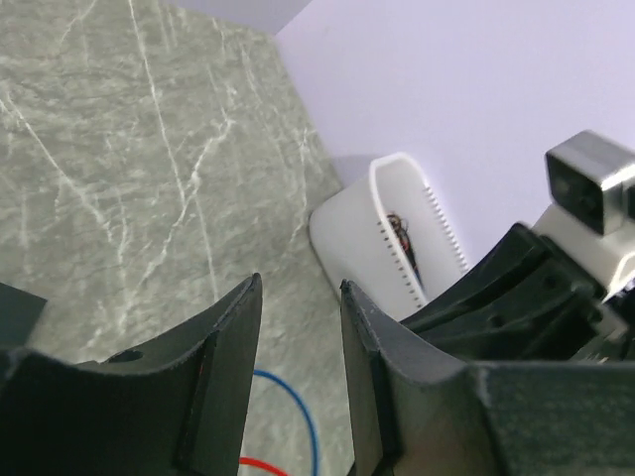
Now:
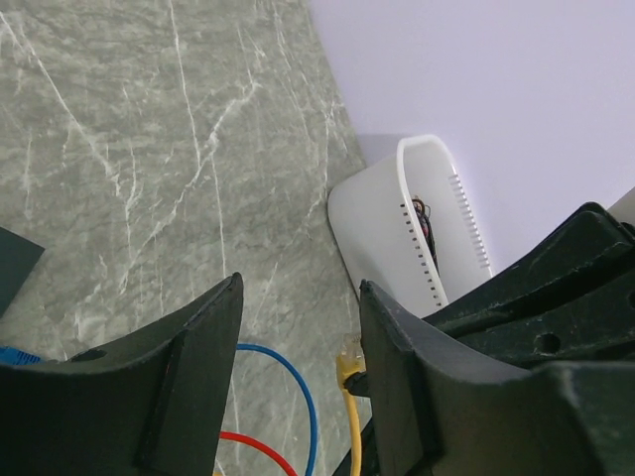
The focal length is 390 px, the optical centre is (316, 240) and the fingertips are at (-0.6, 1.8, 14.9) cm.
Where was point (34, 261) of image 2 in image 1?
[37, 313]
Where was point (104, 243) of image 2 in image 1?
[101, 288]
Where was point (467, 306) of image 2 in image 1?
[439, 305]
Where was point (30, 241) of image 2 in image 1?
[32, 294]
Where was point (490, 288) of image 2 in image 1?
[455, 290]
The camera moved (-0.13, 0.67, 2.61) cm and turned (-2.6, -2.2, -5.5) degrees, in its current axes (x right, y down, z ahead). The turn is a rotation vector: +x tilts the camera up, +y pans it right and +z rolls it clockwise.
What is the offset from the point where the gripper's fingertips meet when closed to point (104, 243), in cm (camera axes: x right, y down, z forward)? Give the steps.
Same point in image 1: (101, 288)
Lens distortion: small
Without the rotation = (101, 288) rotated by (2.6, 2.2, 5.5) degrees = (118, 250)
Parallax in x = 118 - 104 = 14 px
Pixels from centre = 118 - 316 = -198 px
Depth = (focal length × move right - pixels from centre × move ahead) / parallax = (390 × (-0.13) - (-198) × 2.61) / 14 = (-50.7 - (-516.78)) / 14 = 466.08 / 14 = 33.3 cm
Right of the camera ≈ -18.3 cm
Down from the camera ≈ 0.3 cm
From the fingertips = (right, down, depth) - fingertips = (-18.3, 0.3, 33.3) - (-0.6, 1.8, 14.9) = (-17.7, -1.5, 18.4) cm
Between the fingers? no
